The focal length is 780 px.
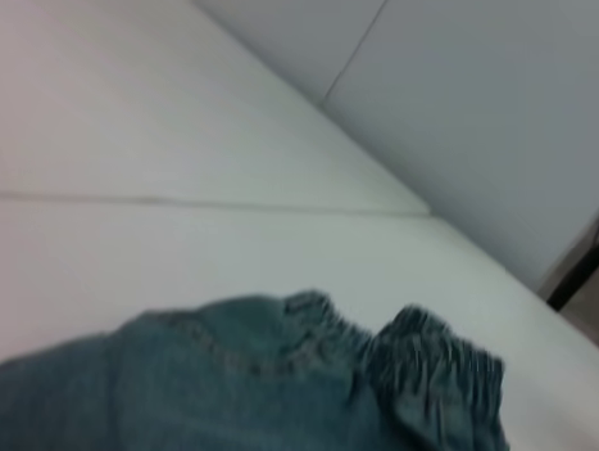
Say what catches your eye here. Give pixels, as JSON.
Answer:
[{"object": "shorts", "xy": [277, 433]}]

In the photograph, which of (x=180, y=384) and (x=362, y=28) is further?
(x=362, y=28)

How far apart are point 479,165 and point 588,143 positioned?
0.13m

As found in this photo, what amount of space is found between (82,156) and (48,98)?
80 mm

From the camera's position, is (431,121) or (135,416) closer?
(135,416)

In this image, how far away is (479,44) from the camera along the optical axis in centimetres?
94.5

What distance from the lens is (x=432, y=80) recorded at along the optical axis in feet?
3.21

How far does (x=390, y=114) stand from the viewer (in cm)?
101.3

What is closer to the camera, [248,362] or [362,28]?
[248,362]

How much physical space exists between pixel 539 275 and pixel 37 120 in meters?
0.61

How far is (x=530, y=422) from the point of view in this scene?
572 millimetres

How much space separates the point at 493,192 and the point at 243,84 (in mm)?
329

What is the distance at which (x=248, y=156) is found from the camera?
2.395 ft

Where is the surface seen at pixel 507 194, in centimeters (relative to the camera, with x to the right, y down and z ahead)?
(25.2, -3.7, 93.9)

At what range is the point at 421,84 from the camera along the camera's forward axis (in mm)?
987

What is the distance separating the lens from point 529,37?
2.993ft

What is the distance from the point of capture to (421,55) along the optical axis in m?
0.98

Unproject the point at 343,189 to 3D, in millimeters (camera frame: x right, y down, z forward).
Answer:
(45, -37, 801)
